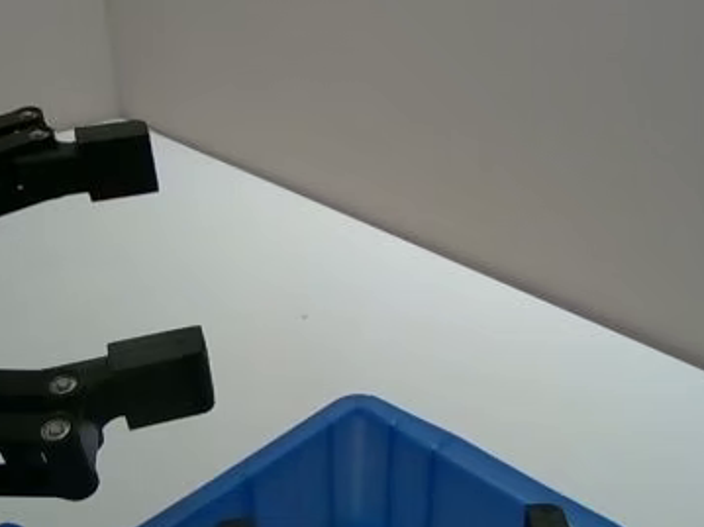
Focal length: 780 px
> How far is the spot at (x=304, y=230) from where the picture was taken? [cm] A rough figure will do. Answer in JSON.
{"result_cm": 64}
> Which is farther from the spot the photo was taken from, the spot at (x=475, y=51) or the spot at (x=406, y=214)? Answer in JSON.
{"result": "spot at (x=406, y=214)"}
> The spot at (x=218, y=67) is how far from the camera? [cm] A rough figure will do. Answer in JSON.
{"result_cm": 73}
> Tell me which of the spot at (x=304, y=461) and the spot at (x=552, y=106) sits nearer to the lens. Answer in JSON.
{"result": "spot at (x=304, y=461)"}
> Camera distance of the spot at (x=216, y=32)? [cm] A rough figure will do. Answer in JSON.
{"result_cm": 71}
